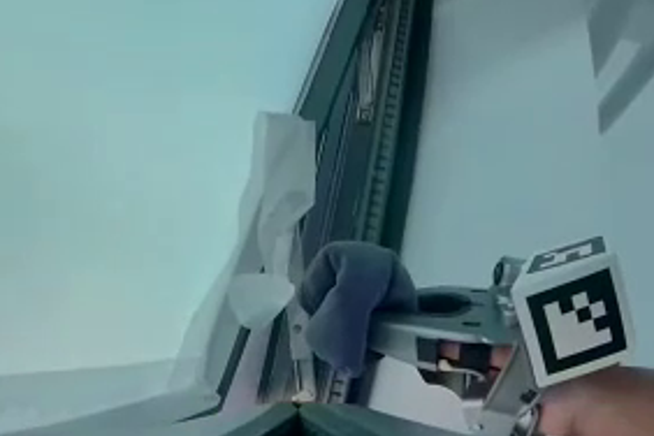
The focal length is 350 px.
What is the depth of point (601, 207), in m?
0.36
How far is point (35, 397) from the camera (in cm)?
25.5
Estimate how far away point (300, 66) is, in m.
0.47
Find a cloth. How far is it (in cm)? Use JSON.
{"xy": [355, 279], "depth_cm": 24.6}
